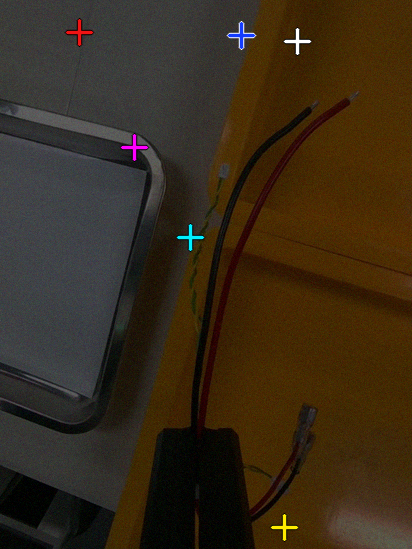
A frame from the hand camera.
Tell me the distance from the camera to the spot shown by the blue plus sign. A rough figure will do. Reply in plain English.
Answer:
It's about 27 centimetres away.
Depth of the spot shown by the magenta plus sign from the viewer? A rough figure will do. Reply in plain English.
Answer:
The depth is 26 centimetres.
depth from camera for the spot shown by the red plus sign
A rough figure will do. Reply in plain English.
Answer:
Around 29 centimetres.
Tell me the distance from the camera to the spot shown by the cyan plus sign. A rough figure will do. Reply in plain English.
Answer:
I'd estimate 29 centimetres.
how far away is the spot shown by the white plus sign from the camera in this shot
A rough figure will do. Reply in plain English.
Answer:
Somewhere near 26 centimetres.
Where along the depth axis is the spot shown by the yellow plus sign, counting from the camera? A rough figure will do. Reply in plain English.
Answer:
30 centimetres, roughly.
